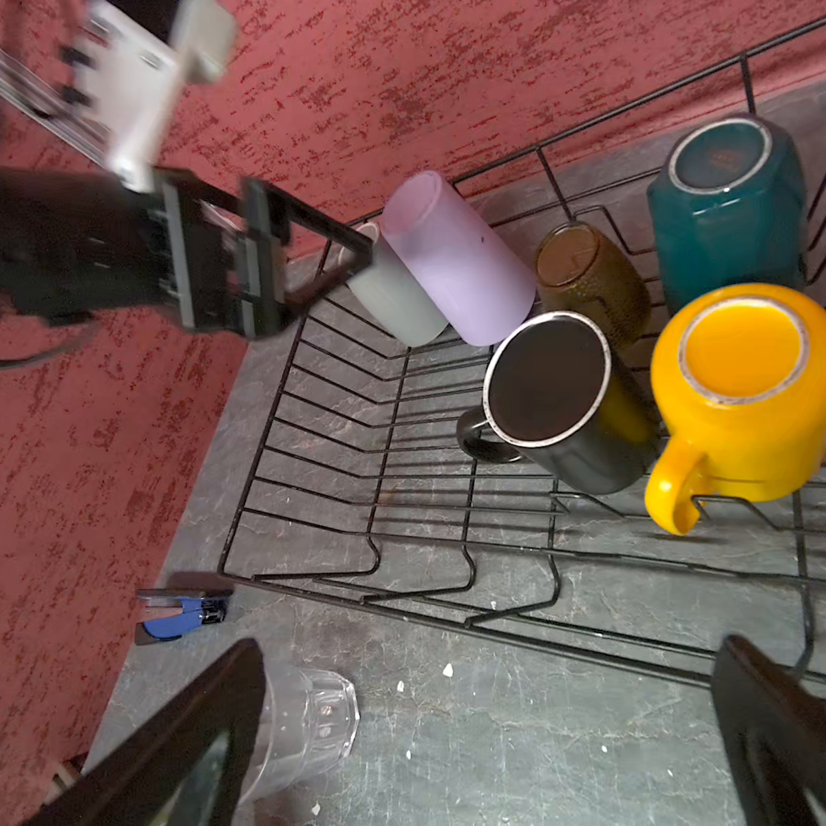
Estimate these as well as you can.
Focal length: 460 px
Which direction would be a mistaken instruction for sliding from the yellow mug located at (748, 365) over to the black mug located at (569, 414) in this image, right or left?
Right.

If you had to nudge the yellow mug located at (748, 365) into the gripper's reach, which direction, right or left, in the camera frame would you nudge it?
Left.

